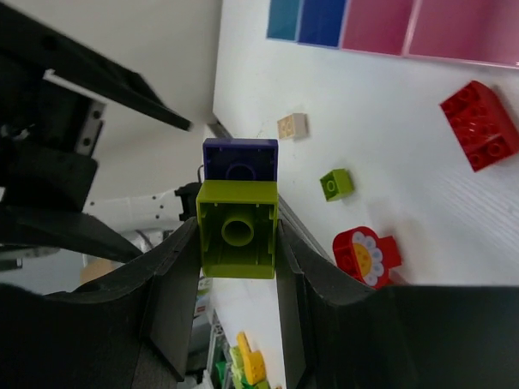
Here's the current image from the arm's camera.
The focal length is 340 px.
Q1. Which has fewer pixel columns between it and the image's right edge: the dark purple lego at column 232, row 159 or the red lego at column 485, row 131?
A1. the red lego

Q2. Would a right-to-left scan of this photo reach the dark purple lego at column 232, row 159 before the red lego at column 485, row 131?
A2. no

Q3. Moving straight from the camera at a steady speed, which of the lime green lego at column 236, row 209 or the red lego at column 485, row 131 would be reached later?
A3. the red lego

Q4. If a ripple spread out evenly in all directions from the camera, which object would it pass first, the lime green lego at column 236, row 209 or the red lego at column 485, row 131?
A4. the lime green lego

